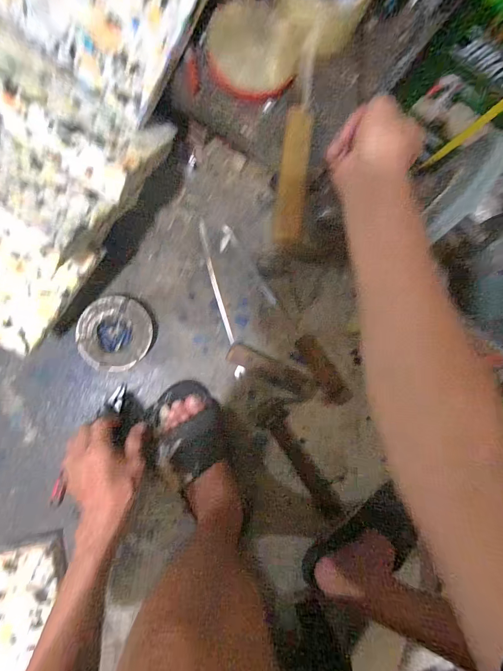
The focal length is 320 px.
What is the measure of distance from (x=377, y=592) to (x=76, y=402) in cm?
56.3

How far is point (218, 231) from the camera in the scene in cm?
55.1

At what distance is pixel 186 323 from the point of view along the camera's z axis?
1.785 feet

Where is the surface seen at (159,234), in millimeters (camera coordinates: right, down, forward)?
(-154, -168, 534)

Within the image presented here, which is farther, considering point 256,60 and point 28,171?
point 256,60

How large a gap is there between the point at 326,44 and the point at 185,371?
0.478m

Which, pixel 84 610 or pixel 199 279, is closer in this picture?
pixel 84 610

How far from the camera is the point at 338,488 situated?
1.866 feet

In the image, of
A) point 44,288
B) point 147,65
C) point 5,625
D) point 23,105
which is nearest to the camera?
point 23,105

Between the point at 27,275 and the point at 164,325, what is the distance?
0.209 m

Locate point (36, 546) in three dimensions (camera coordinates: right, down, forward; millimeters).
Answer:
(-318, 312, 474)

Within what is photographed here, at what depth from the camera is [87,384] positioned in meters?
0.523

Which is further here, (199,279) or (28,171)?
(199,279)

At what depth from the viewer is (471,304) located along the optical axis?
16.60 inches

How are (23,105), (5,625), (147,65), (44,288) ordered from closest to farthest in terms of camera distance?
1. (23,105)
2. (147,65)
3. (44,288)
4. (5,625)

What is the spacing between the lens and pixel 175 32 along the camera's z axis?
0.324 meters

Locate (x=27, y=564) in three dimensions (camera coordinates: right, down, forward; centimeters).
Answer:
(-32.9, 33.6, 47.1)

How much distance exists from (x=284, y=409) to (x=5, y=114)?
0.519 meters

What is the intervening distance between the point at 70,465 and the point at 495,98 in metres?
0.745

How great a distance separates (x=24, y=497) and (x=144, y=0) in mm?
656

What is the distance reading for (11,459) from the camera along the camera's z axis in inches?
19.61

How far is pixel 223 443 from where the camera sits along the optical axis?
538 mm

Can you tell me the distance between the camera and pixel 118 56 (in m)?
0.336
